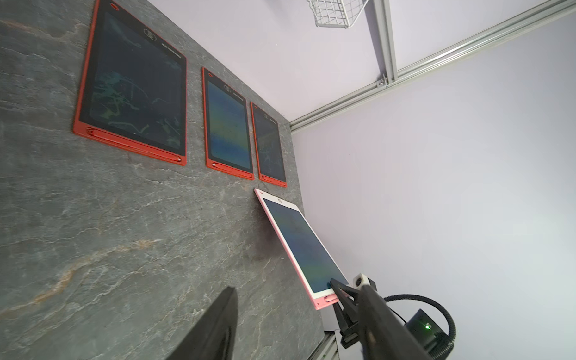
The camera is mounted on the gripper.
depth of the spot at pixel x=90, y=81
About 27.7 cm

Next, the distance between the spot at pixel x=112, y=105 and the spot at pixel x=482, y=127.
About 86.8 cm

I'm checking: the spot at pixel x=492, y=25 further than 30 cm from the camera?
Yes

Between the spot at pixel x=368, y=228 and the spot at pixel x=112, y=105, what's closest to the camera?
The spot at pixel x=112, y=105

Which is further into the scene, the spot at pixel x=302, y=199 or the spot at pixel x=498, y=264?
The spot at pixel x=302, y=199

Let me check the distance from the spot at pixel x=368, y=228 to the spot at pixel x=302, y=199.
About 26.2 cm

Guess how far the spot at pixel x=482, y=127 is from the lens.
About 60.9 cm

